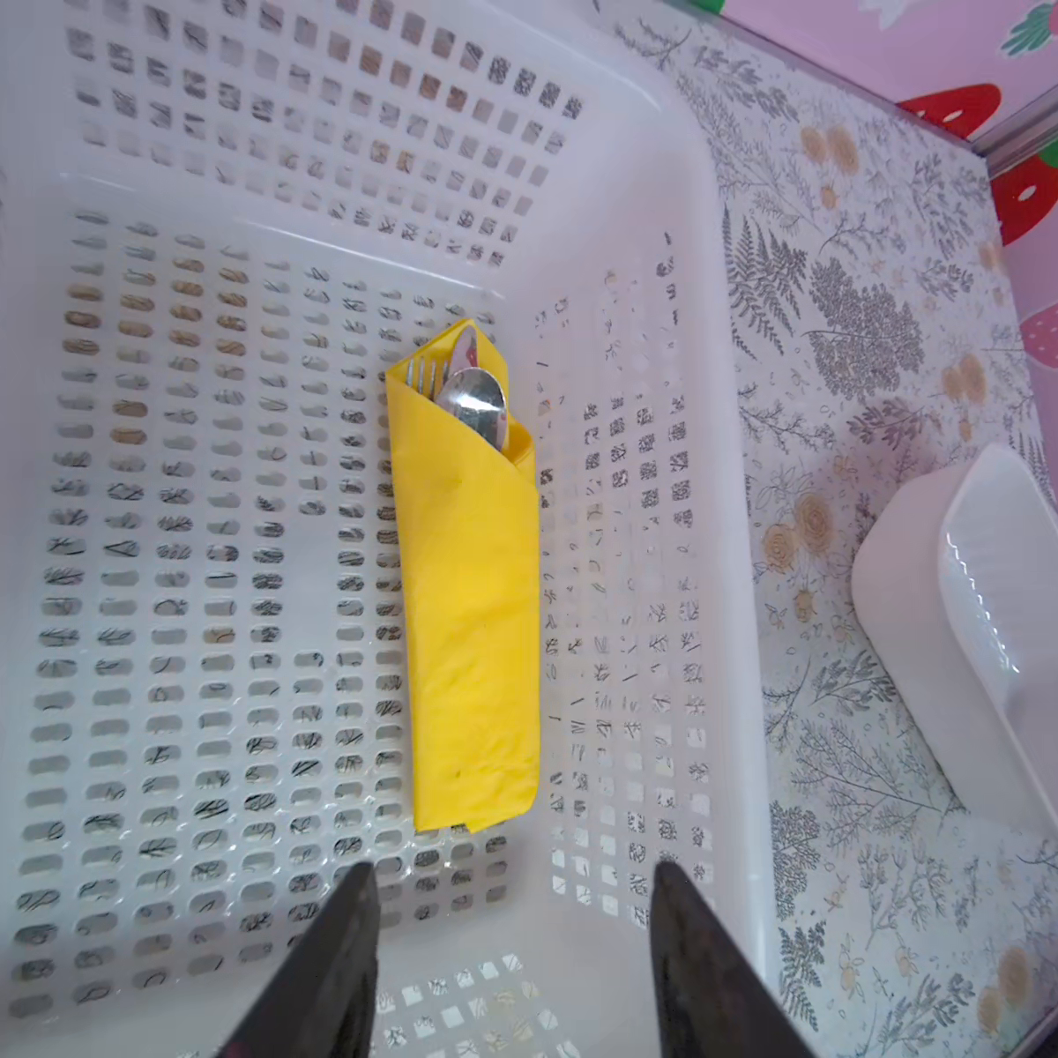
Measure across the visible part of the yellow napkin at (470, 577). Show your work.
Physical size ≈ 20.9 cm
Opposite edges: (454, 325), (487, 826)
Apparent size = √((487 − 454)² + (826 − 325)²) = 502 px
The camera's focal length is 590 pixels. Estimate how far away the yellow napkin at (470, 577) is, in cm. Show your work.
Distance = focal length × physical size ÷ apparent size = 590 × 20.9 ÷ 502 = 24.6 cm
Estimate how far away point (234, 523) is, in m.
0.23
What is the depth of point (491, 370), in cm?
27.6
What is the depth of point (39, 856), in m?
0.19
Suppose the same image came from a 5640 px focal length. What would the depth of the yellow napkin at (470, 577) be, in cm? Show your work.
Distance = focal length × physical size ÷ apparent size = 5640 × 20.9 ÷ 502 = 234.8 cm
